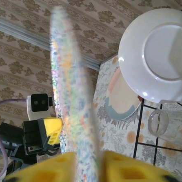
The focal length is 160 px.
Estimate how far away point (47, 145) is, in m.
0.310
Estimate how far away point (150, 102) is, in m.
0.492
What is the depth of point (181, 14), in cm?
32.5
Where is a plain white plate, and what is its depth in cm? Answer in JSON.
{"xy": [163, 53], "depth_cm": 31.1}
